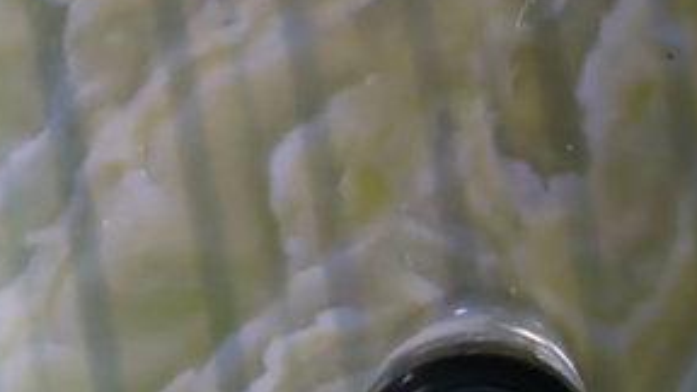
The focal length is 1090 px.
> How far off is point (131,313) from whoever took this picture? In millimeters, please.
roughly 368 mm
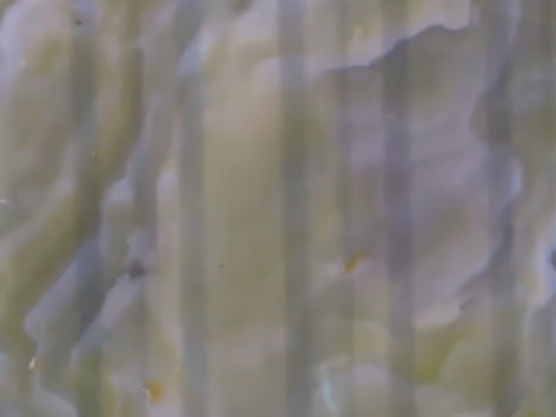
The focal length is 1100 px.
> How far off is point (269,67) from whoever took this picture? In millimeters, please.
roughly 424 mm
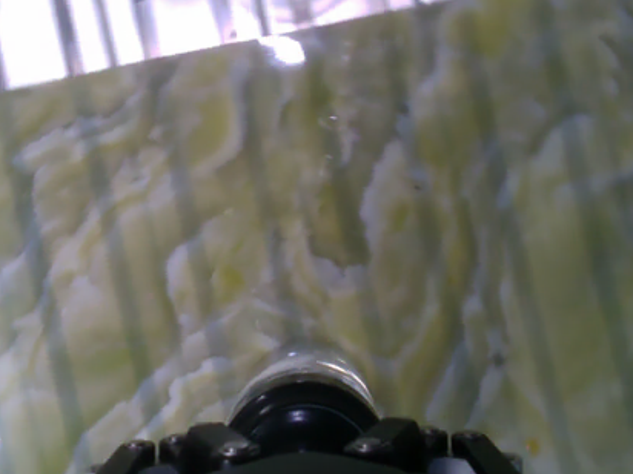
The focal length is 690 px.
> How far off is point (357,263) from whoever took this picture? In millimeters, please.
roughly 354 mm
